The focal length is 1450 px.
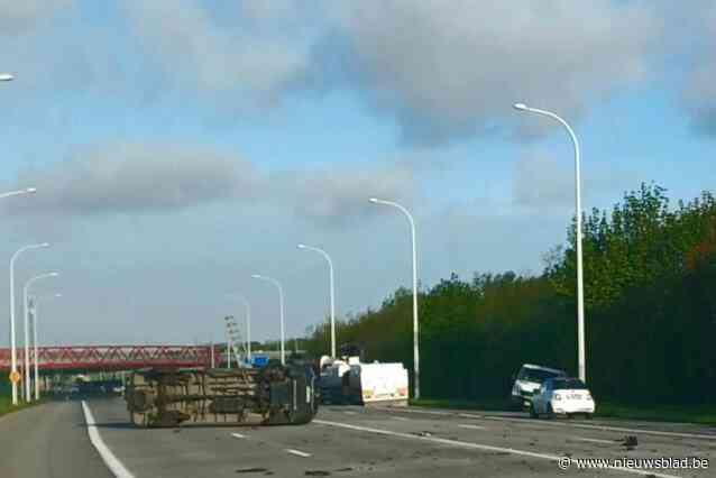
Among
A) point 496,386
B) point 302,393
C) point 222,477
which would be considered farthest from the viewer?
point 496,386

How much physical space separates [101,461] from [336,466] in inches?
222

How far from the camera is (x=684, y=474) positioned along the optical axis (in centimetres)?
2058

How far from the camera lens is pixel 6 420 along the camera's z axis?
64250 mm

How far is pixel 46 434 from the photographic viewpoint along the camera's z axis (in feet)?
143

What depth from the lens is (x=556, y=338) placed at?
2763 inches

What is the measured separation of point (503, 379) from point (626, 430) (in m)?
42.4

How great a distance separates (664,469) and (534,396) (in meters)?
29.6

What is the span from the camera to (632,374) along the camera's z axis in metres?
61.8

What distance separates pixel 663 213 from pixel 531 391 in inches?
458

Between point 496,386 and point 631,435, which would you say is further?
point 496,386

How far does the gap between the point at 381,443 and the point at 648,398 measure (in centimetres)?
3108

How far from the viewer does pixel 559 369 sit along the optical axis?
68312mm

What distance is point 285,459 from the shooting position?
27.2 meters

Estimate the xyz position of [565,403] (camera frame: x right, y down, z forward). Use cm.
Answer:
(680, 540, 4781)

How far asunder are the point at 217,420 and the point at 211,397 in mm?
1115

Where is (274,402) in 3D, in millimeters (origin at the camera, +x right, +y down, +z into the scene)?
(-2451, 4787, 42656)

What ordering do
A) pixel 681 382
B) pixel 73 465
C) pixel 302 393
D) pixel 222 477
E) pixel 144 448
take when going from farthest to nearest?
1. pixel 681 382
2. pixel 302 393
3. pixel 144 448
4. pixel 73 465
5. pixel 222 477

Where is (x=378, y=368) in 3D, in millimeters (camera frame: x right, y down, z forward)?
(1049, 6548, 73500)

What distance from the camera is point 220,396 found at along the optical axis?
42656mm

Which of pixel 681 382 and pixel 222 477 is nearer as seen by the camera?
pixel 222 477

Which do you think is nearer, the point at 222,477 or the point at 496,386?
the point at 222,477

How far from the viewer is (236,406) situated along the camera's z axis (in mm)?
42625
